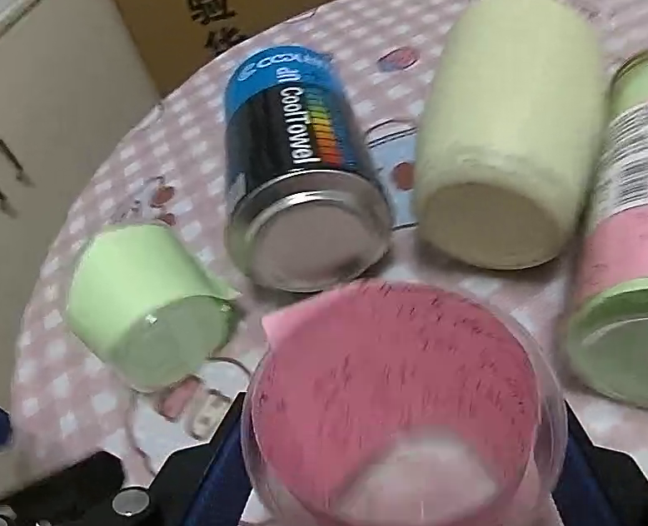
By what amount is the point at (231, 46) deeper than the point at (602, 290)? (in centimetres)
90.7 cm
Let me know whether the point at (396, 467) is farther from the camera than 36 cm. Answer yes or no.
No
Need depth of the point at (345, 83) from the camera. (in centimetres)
32.1 cm
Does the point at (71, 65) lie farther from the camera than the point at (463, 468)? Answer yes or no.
Yes
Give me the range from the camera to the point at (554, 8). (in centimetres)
18.3 cm
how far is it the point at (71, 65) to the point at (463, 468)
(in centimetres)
103.2 cm
